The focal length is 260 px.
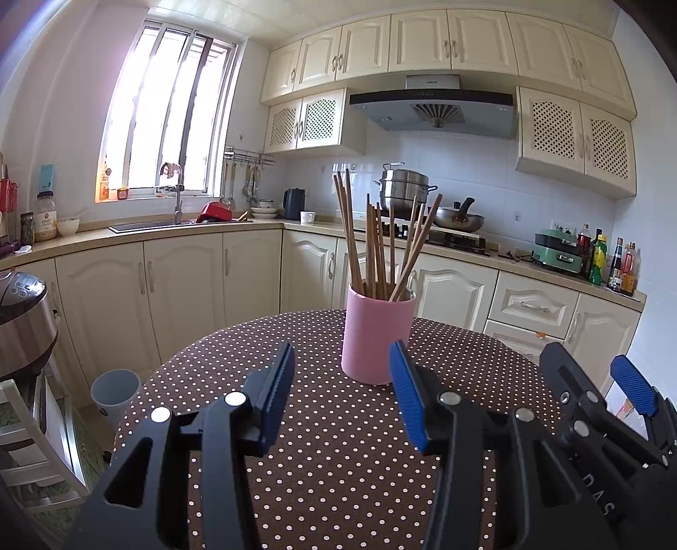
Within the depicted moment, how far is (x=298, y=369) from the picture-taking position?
0.316m

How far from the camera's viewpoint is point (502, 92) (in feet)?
3.156

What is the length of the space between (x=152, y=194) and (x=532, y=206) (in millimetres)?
2404

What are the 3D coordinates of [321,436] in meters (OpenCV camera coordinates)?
(-0.018, 0.144, 0.213)

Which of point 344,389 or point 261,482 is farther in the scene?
point 344,389

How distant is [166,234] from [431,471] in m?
1.197

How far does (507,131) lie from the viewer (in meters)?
1.090

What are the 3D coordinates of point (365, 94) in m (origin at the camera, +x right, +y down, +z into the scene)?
(0.139, -1.046, 1.169)

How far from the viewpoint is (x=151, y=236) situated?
0.878m

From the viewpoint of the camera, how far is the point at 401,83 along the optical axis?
4.047 ft

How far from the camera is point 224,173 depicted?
1673 mm

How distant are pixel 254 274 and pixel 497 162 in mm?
1650

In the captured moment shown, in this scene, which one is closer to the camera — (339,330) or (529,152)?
(339,330)

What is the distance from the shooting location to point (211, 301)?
1234 millimetres

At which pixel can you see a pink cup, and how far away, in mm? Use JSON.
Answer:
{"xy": [378, 336], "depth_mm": 282}

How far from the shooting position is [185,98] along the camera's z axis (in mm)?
1263

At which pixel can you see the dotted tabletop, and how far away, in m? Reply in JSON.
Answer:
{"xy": [339, 423], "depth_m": 0.232}

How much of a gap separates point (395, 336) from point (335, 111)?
67.85 inches
